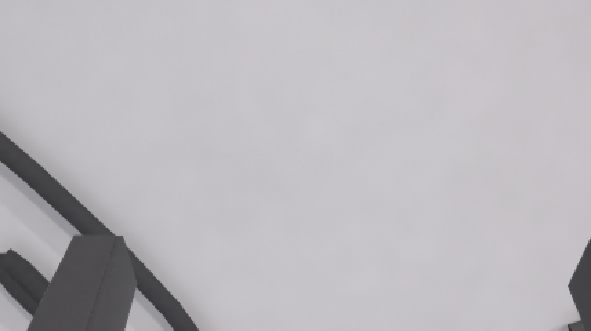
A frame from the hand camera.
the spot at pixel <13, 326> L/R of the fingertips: left
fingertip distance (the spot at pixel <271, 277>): 3 inches
